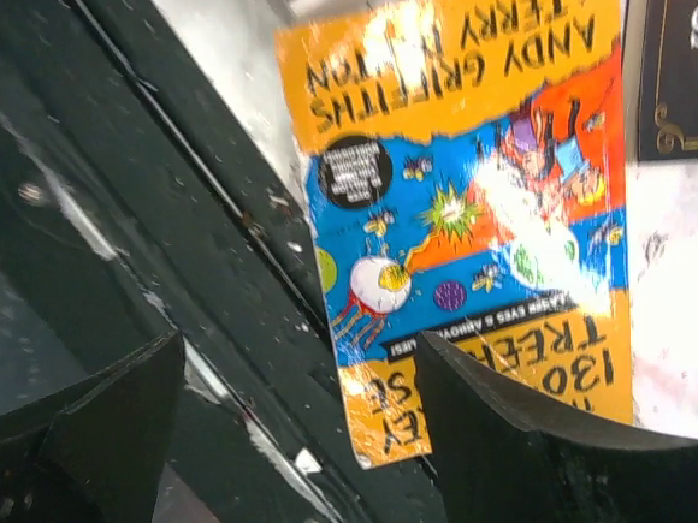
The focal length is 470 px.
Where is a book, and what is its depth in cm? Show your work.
Pixel: (459, 116)
Opposite edges: (316, 246), (624, 192)
Span in the image = sqrt((624 - 316)**2 + (246 - 192)**2) = 313 px
Physical span ~ 12.8 cm
Depth = focal length * physical span / span in the image = 470 * 12.8 / 313 = 19.2 cm
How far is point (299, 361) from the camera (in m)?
0.252
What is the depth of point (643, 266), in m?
0.216
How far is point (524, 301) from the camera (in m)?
0.205
